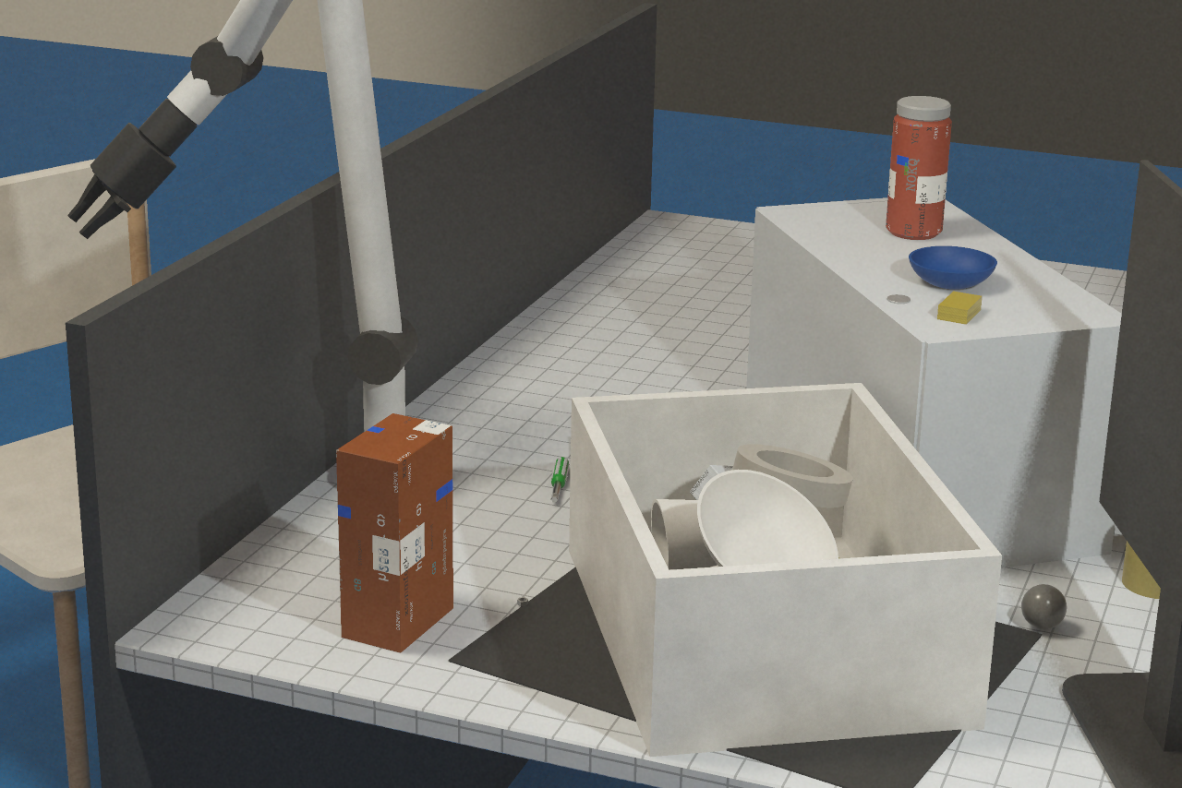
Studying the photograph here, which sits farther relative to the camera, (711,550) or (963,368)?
(963,368)

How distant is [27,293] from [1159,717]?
177.6 centimetres

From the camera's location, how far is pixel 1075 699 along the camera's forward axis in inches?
74.50

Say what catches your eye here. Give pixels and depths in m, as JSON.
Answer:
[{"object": "box", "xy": [395, 531], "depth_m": 1.921}, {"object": "jar", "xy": [919, 167], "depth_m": 2.301}]

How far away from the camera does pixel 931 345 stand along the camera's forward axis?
6.678 ft

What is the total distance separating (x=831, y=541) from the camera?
6.157 feet

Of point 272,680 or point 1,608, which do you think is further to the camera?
point 1,608

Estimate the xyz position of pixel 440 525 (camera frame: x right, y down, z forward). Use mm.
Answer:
(-142, 124, 1992)

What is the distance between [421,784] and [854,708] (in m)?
1.056

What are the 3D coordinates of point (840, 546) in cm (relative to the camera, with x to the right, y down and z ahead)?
(25.8, 15.8, 218.8)

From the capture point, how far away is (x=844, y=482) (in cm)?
199.8

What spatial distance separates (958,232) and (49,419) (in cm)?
247.4

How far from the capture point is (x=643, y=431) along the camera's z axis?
212.2 centimetres

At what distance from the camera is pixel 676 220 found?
3.240 metres

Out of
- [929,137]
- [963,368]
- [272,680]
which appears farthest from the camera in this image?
[929,137]

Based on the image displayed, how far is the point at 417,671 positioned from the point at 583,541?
237 mm

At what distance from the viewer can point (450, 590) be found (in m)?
2.037

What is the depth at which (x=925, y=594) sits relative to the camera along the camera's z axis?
1798 mm
